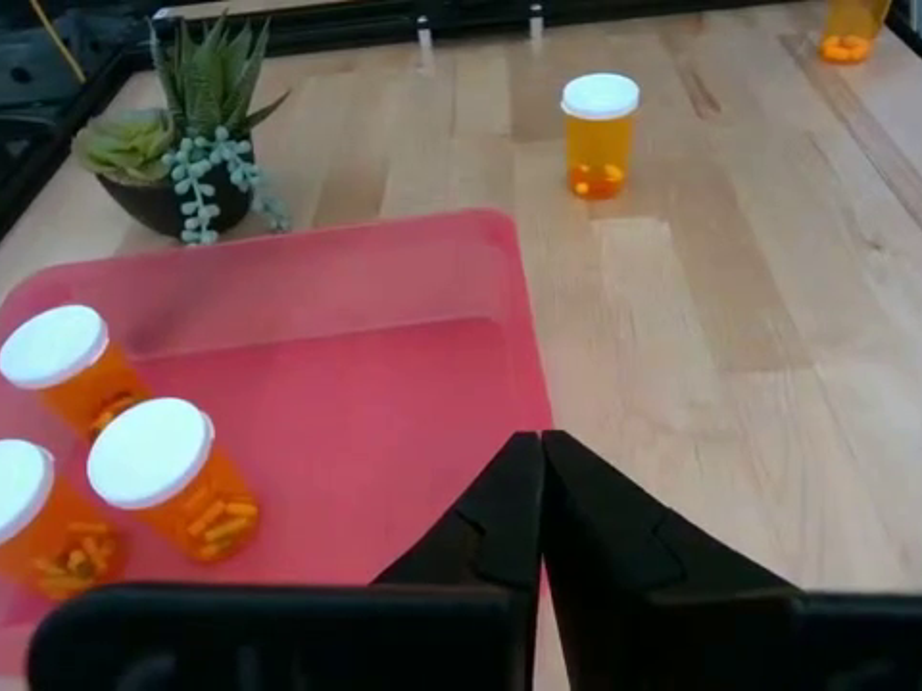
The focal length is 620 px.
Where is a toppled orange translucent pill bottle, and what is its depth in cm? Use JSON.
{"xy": [162, 473], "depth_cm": 22.8}
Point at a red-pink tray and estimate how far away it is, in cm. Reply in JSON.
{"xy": [340, 336], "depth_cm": 35.4}
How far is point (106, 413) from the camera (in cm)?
29.6
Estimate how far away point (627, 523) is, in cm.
7.1
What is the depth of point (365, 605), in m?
0.035
